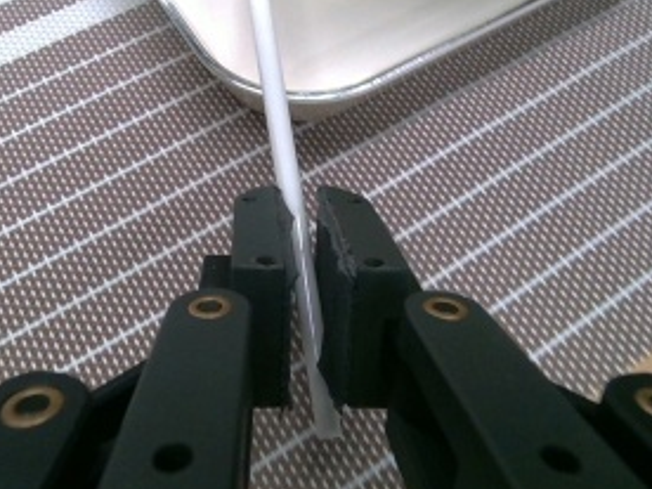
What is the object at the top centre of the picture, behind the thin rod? A metal tray.
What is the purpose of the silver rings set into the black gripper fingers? The rings are brass-coloured, not silver.
Depth check: is the thin white chopstick at x=272, y=98 in front of pixel x=487, y=334 from the camera's point of view? Return a boolean. False
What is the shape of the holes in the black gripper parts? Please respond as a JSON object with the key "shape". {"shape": "round"}
